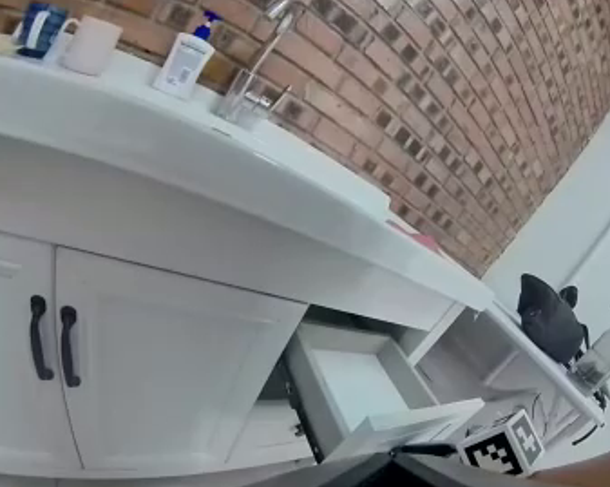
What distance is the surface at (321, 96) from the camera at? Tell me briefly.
I'd say 71.2 centimeters.

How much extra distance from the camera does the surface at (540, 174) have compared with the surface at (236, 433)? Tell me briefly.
Just about 58.8 centimeters.

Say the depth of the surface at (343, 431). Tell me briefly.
Roughly 28.4 centimeters from the viewpoint.

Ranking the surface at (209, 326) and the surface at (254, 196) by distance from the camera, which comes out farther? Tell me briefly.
The surface at (209, 326) is further away.

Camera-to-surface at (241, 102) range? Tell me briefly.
Around 60.3 centimeters.

